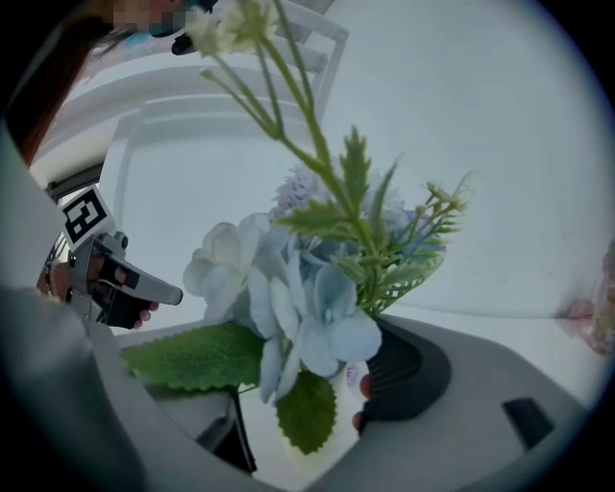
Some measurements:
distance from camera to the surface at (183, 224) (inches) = 17
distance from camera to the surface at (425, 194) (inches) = 13
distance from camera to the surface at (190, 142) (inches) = 18
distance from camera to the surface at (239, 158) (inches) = 22
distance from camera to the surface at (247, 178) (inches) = 22
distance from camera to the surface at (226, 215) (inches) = 20
